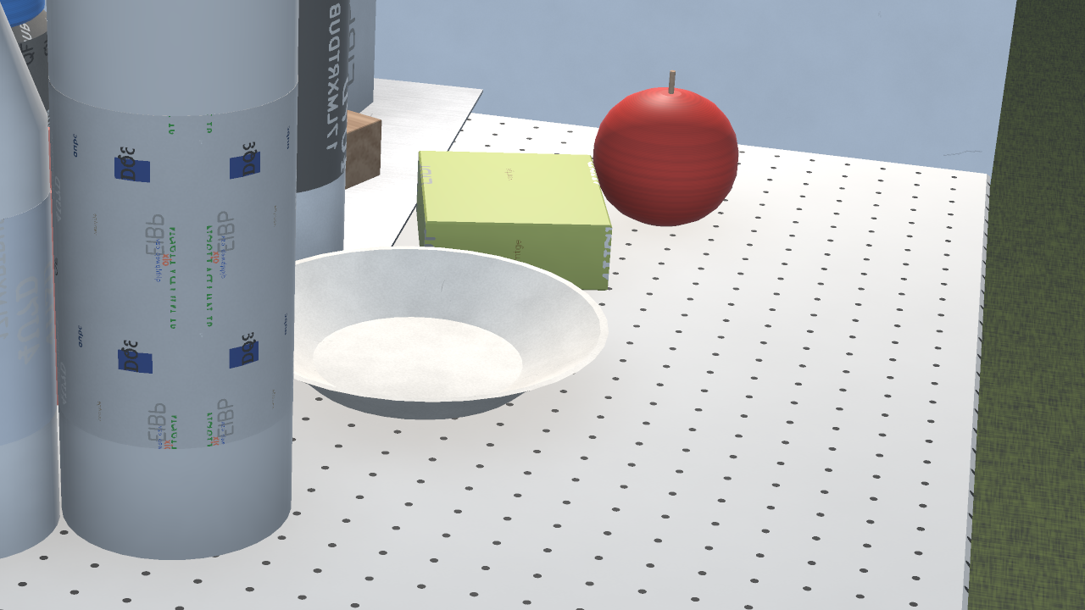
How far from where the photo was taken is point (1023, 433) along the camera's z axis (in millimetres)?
2690

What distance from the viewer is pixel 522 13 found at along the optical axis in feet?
4.83

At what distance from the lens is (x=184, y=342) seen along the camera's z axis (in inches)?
27.95

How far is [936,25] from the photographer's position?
1.42 metres

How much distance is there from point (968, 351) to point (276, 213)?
0.33 m

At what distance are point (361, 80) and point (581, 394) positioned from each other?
0.32 m

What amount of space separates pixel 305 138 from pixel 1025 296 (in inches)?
89.41

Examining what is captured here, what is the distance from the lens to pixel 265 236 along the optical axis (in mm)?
712

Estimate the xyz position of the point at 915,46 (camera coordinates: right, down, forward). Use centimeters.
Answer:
(23.1, -16.0, 143.2)

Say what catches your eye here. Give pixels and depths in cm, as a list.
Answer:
- box (518,210): 95.8 cm

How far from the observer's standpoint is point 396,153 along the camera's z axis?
3.584 ft

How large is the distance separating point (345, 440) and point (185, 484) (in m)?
0.10

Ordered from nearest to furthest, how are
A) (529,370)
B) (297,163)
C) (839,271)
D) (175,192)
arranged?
(175,192) < (529,370) < (297,163) < (839,271)

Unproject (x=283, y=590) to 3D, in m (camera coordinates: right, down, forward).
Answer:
(-0.081, 0.090, 0.727)

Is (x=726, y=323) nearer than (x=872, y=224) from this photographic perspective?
Yes

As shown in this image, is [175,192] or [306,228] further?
[306,228]

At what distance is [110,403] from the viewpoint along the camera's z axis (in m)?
0.72

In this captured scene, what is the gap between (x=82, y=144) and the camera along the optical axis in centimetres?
69.2
